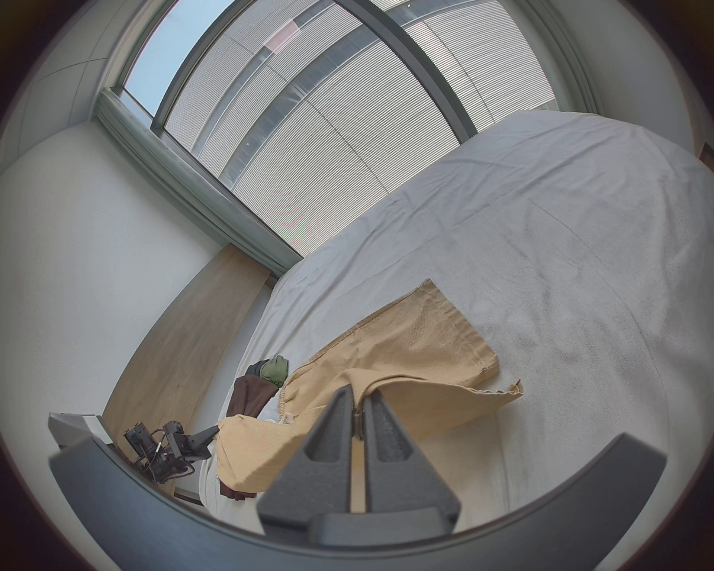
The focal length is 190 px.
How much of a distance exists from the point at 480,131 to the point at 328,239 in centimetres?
111.1

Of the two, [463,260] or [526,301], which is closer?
[526,301]

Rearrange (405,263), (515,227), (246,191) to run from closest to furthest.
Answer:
(515,227), (405,263), (246,191)

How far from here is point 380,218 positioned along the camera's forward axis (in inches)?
32.33

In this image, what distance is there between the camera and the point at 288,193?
1127mm

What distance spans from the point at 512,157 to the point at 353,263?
66.7 centimetres

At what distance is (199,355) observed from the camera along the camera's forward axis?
30.28 inches

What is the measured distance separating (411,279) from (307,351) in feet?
1.18

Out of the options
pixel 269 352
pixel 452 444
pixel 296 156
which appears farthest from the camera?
pixel 296 156

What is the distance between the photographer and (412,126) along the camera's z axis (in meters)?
0.85

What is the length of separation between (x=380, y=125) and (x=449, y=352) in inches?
45.35

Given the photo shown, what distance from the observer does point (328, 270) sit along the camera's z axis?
33.16 inches

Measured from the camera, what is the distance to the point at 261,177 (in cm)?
106.4

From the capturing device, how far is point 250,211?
1.20 meters

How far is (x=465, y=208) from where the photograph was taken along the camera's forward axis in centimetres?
45.8

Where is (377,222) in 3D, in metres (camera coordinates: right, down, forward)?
(0.094, -0.281, 0.823)

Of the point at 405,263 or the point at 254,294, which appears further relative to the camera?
the point at 254,294

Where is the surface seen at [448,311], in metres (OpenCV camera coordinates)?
(0.158, 0.044, 0.308)

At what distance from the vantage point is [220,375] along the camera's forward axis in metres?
0.80

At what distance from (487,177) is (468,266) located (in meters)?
0.37

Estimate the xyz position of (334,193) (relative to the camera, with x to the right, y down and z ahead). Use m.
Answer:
(-0.140, -0.577, 1.124)

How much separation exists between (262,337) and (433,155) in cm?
136.3
